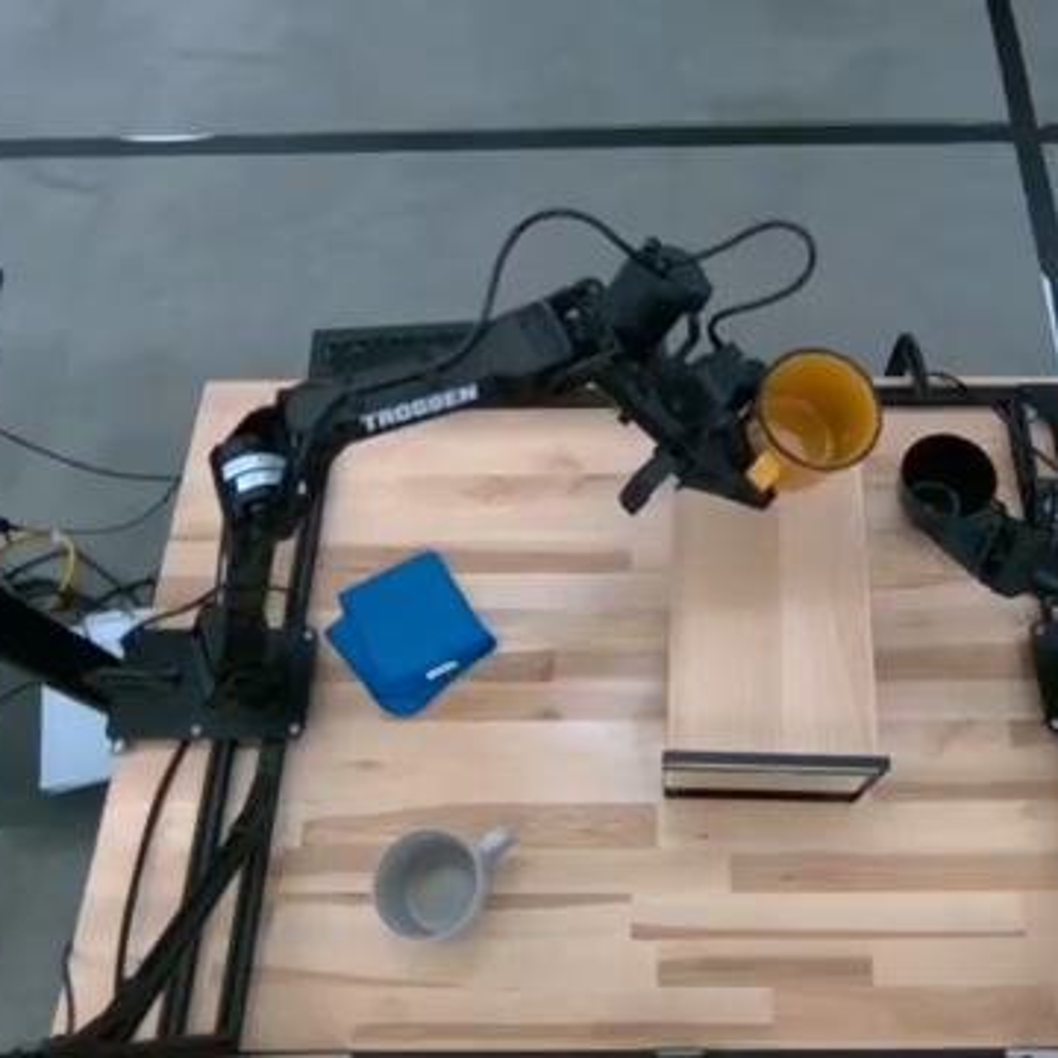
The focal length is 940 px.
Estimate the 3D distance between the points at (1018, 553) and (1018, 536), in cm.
1.5
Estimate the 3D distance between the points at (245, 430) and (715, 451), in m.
0.373
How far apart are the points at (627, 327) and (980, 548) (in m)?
0.379
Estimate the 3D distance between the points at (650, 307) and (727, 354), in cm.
7.0
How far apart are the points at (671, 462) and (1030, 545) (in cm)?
31.6
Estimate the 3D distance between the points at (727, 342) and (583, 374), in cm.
12.0
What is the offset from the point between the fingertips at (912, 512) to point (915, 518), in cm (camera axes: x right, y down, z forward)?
0.1, 0.6, -0.8
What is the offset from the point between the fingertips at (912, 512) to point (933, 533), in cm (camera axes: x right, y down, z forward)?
1.5, 2.0, -1.5
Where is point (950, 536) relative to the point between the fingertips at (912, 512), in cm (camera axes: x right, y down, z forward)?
3.0, 2.2, -2.0
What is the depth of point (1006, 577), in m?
0.801
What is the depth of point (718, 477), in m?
0.793
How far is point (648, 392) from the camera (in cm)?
76.7
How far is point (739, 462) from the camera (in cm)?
80.2
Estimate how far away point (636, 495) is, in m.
0.744
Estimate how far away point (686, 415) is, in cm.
75.7
